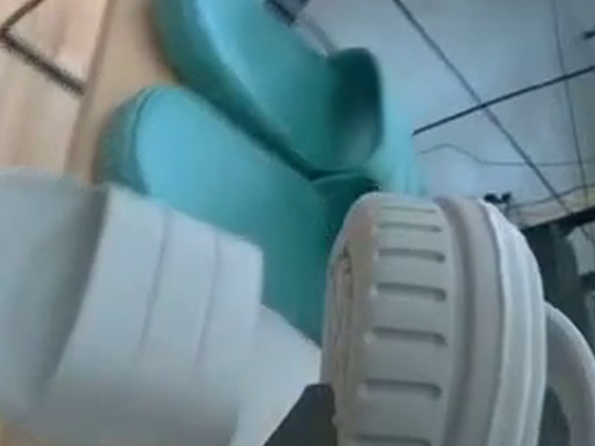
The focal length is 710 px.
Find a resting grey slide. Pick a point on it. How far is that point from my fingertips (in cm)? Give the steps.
Where the fingertips would meet: at (371, 408), depth: about 10.9 cm
Resting grey slide: at (79, 315), depth: about 24.3 cm
Ahead = object depth - fingertip depth = 24.3 - 10.9 = 13.4 cm
Right of the fingertips: about -8.7 cm
Down from the fingertips: about -0.9 cm
Distance = sqrt(ahead^2 + right^2 + down^2) = sqrt(13.4^2 + (-8.7)^2 + (-0.9)^2) = 16.0 cm
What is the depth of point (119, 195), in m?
0.272
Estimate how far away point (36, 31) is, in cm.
50.1
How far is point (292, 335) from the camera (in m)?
0.365
